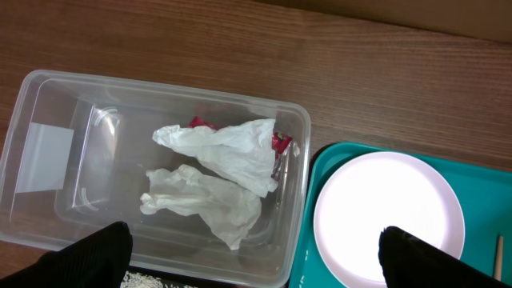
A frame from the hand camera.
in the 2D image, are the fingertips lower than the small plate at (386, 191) yes
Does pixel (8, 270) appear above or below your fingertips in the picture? below
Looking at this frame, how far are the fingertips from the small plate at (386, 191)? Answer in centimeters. 30.5 centimeters
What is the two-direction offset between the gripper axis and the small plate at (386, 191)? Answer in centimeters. right: 17.3 centimeters and down: 13.5 centimeters
